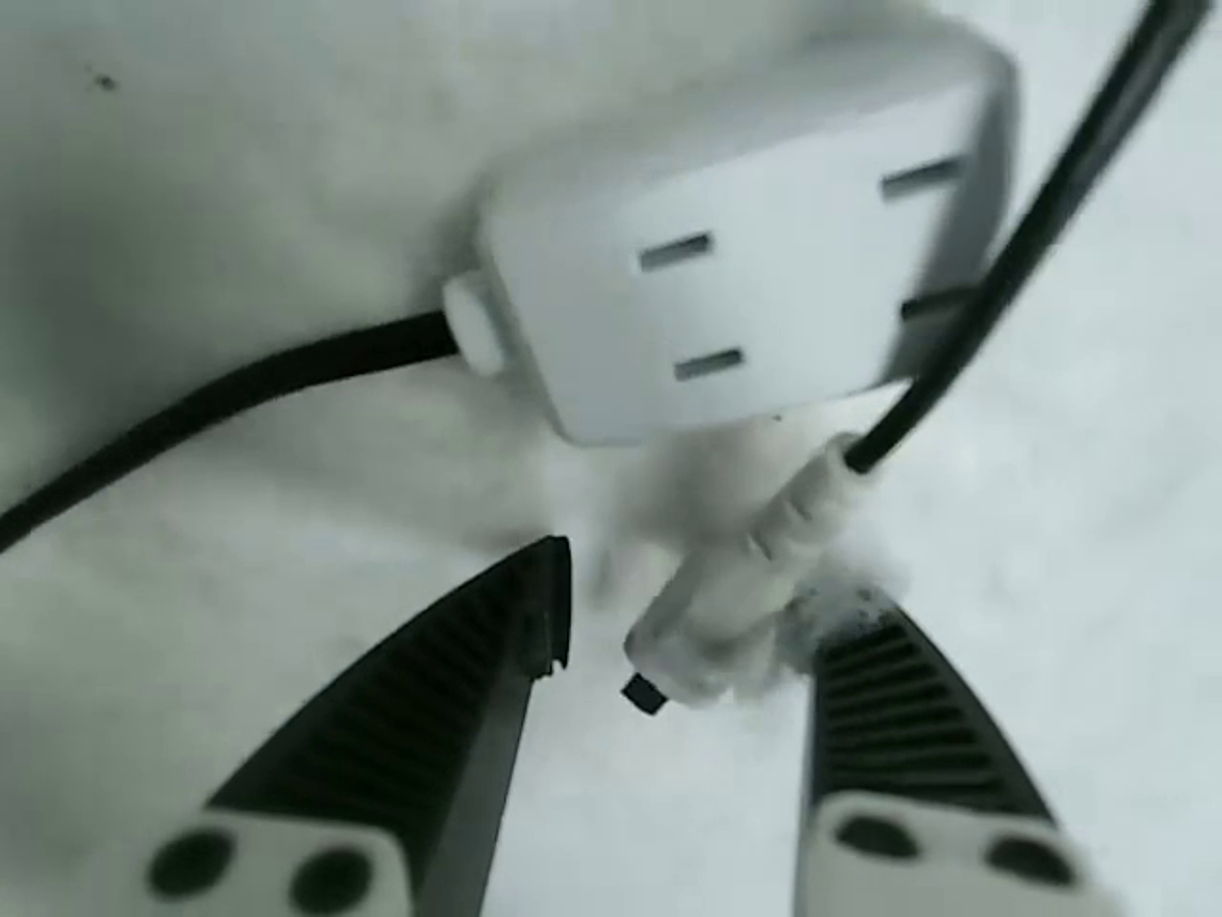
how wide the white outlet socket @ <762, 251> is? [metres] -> 0.032 m
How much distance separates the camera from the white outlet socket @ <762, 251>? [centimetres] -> 7.8 cm
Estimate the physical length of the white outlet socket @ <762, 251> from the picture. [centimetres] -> 5.6 cm
